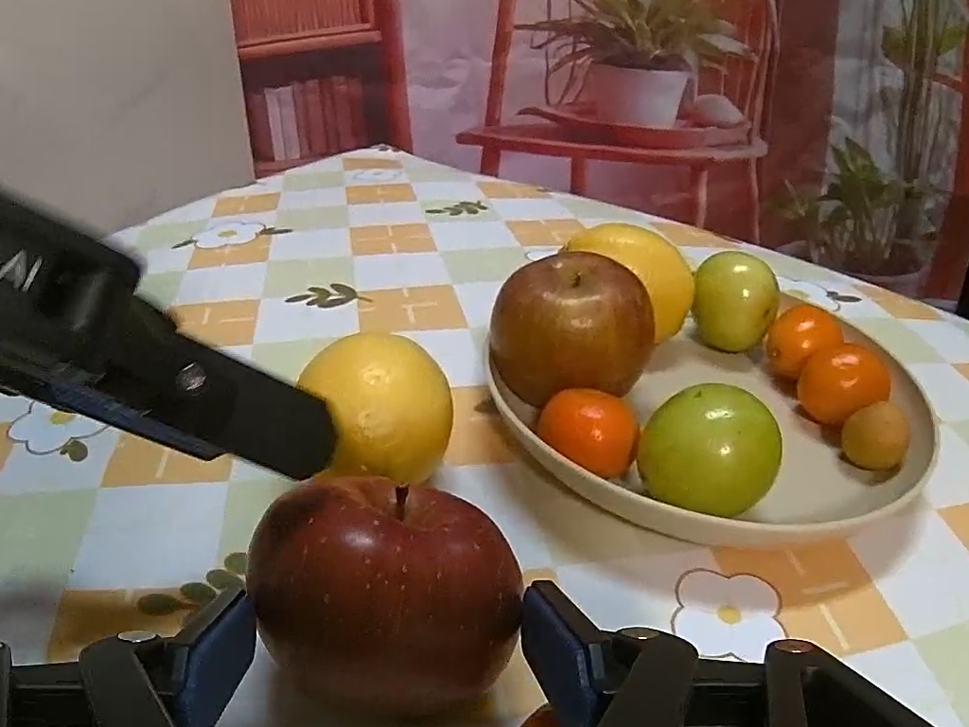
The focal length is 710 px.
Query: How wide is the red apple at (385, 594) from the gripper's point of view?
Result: about 5.6 cm
